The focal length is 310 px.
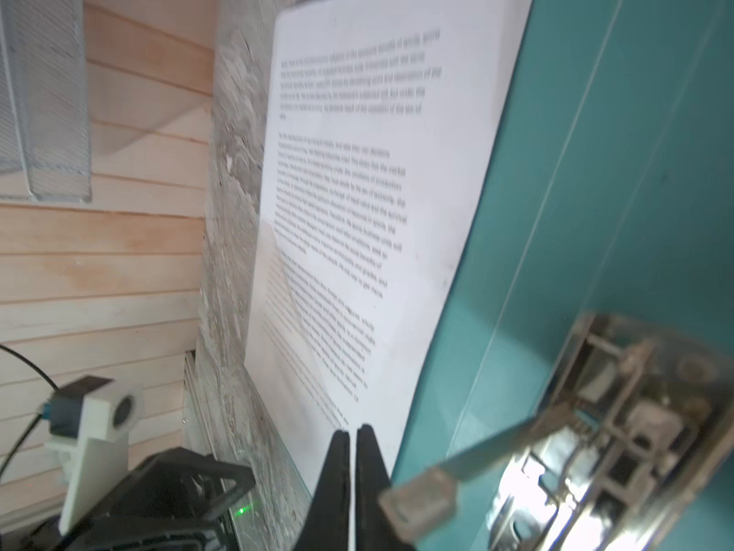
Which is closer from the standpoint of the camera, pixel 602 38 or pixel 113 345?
pixel 602 38

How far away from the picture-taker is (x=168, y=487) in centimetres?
23.0

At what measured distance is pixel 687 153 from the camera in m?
0.078

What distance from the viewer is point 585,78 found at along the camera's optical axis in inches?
3.59

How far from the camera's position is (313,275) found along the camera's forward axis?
0.691ft

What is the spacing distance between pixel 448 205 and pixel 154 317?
604mm

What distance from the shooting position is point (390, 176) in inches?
5.94

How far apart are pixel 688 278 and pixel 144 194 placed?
1.886ft

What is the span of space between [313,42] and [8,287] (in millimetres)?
541

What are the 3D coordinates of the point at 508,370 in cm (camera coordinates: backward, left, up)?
(-11.2, -4.9, -3.1)

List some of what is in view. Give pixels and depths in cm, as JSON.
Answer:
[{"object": "metal clip", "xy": [617, 430], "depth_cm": 8.5}, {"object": "files", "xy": [369, 215], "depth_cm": 16.4}]

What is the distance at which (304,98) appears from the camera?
0.209m

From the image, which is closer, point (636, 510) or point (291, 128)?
point (636, 510)

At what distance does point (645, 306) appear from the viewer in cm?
8.4

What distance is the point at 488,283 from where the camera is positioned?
0.380ft

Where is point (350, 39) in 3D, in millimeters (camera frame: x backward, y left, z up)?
(-169, 10, 123)

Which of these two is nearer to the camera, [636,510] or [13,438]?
[636,510]

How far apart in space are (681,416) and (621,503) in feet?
0.086
